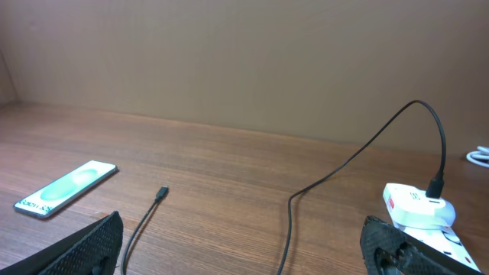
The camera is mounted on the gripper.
Query: From the fingertips, how far forward (along the gripper axis) is the phone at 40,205 in cm? Return JSON.
Result: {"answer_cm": 21.8}
Query: How far should I advance the hand so its fingertips are level with the white adapter at 420,212 in cm? Return JSON.
Result: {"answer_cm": 16.8}
Query: Say whether the arm needs to shift left or right to align with the phone. Return JSON.
Result: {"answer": "left"}
